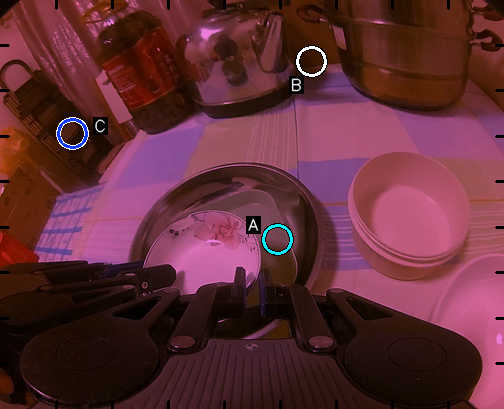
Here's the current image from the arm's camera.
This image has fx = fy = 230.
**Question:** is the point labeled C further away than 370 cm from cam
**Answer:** No

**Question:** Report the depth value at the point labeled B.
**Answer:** 46.0 cm

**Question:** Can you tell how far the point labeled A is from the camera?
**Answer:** 23.8 cm

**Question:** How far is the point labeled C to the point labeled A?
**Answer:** 229.1 cm

